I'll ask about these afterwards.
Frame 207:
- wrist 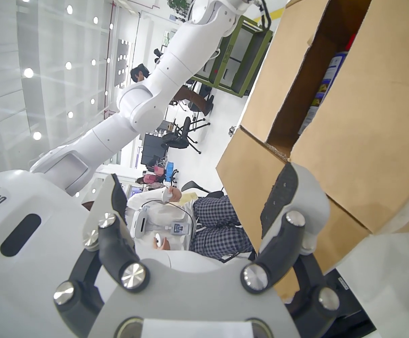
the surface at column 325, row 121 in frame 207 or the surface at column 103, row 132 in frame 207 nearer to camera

The surface at column 325, row 121 in frame 207.

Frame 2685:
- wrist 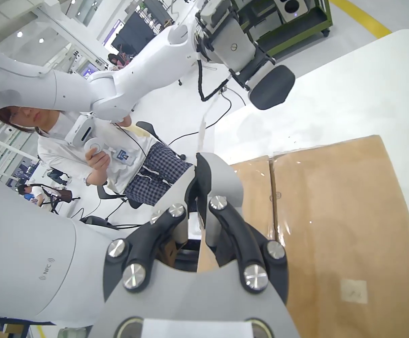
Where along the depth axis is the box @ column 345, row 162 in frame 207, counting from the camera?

6.0 inches.

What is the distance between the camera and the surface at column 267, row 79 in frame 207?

11.4 inches.

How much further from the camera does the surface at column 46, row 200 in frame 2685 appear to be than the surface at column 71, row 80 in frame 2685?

94.6 inches.

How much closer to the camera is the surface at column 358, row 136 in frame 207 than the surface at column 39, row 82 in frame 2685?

5.8 inches.

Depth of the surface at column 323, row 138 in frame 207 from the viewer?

6.9 inches.

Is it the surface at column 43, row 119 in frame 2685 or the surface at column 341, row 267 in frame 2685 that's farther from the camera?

The surface at column 43, row 119 in frame 2685.

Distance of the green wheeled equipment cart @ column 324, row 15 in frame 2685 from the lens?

44.8 inches.

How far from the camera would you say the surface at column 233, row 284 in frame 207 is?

2.2 inches.

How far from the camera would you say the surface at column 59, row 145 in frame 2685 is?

28.0 inches.

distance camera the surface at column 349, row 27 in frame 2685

45.3 inches.

